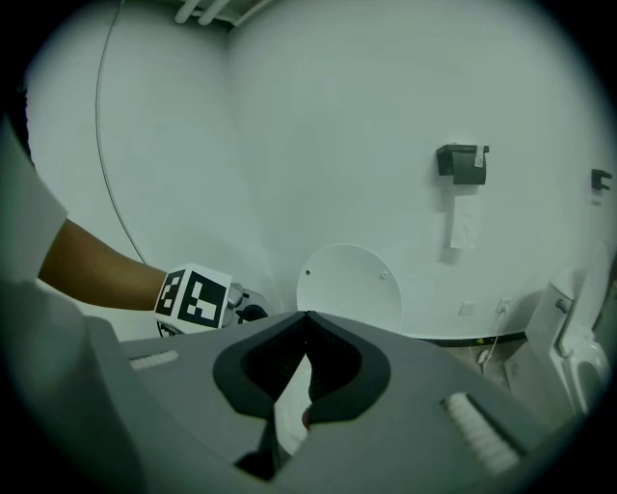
depth of the point at <389, 255>
No need to be exact. Write numbers in words.
Sixty-four centimetres
Check whether the distance from the camera to the point at <229, 201> is below 37 centimetres. True or false?
False
Checking: how far is the point at <238, 154> from my camera right now? No need to be exact. Write numbers in words.
Eighty-six centimetres
Is the point at <400, 251> at less than 24 centimetres from the camera? True or false?
False
Is the point at <435, 275> nearer than 35 centimetres to the camera or not? True or false?
False
Please verify whether the lens is less than 50 centimetres from the point at <247, 238>. True or false?
False
the point at <364, 116> further than 20 centimetres from cam
True or false?
True
